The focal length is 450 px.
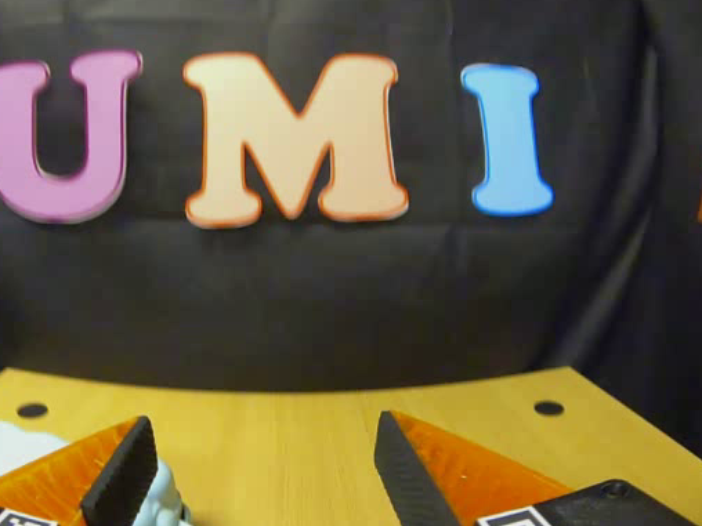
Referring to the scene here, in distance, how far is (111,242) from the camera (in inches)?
25.12

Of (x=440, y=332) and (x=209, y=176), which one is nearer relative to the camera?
(x=209, y=176)

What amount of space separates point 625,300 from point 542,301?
0.676ft

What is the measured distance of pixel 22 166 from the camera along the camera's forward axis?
0.57 meters

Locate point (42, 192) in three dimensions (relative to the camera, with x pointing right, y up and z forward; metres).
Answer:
(-0.503, 0.127, 0.590)

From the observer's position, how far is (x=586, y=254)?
0.81 metres

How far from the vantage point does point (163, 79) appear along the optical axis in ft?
1.94

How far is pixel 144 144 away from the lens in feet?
1.99

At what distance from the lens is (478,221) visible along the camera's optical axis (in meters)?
0.74

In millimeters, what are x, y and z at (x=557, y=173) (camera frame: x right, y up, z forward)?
(393, 178, 751)

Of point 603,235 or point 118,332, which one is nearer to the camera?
point 118,332

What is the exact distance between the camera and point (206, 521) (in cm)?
38.8

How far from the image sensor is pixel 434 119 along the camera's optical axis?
69.8cm

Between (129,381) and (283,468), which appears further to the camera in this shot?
(129,381)

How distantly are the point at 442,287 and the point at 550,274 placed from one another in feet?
0.74

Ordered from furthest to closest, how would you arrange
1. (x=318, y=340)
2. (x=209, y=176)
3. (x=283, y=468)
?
(x=318, y=340)
(x=209, y=176)
(x=283, y=468)

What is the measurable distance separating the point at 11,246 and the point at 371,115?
67.2 cm

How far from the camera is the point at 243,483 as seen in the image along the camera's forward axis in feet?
1.53

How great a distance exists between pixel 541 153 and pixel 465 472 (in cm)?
76.2

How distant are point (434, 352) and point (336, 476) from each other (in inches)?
14.54

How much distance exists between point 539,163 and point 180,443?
0.78 m

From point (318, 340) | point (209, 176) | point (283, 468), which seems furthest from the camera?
point (318, 340)

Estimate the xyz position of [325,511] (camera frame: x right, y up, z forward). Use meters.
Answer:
(-0.013, -0.319, 0.428)
